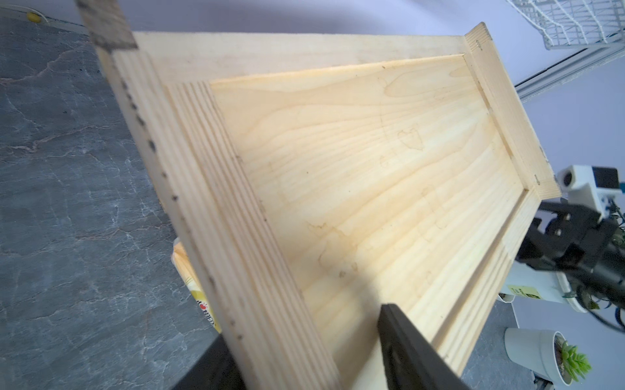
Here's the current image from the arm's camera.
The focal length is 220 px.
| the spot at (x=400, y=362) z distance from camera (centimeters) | 6.7 |
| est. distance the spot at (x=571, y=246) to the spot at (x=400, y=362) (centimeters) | 29.7 |
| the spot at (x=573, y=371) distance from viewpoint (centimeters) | 43.0 |
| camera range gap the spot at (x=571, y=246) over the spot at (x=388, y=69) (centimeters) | 8.7 |
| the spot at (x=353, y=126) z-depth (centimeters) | 11.5 |
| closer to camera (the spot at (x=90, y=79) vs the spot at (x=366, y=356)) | spot at (x=366, y=356) |
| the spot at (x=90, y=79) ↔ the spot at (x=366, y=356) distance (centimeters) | 35.3 |
